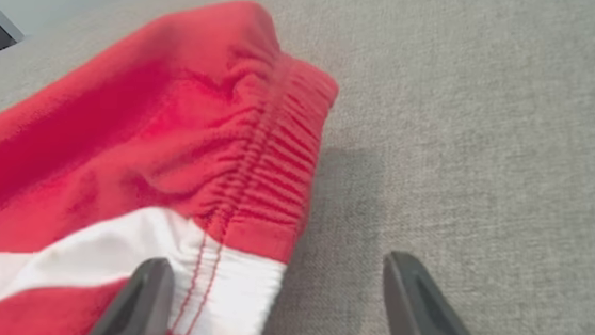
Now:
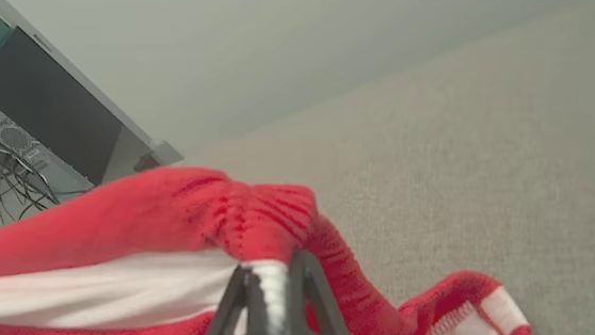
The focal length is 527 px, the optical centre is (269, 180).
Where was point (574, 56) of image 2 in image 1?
out of view
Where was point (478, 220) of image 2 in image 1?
[392, 65]
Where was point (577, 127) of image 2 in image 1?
out of view
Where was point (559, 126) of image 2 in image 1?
out of view
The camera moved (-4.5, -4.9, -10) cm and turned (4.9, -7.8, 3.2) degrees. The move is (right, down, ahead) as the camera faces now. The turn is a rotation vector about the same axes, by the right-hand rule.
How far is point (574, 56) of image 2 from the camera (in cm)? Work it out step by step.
Same point in image 1: out of view, so can't triangulate
Depth by eye ≈ 33.2 cm
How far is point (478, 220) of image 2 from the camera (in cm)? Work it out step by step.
Same point in image 1: (392, 65)
Lens distortion: small
With the camera's turn undone = (392, 65) rotated by (-4.9, 7.8, -3.2) degrees = (462, 99)
Parallax in y = 99 - 220 = -121 px
Pixels from centre = 99 - 180 = -81 px
Depth = (focal length × move down - pixels from centre × move ahead) / parallax = (527 × (-4.9) - (-81) × (-10)) / (-121) = (-2582.3 - 810) / (-121) = -3392.3 / (-121) = 28.0 cm
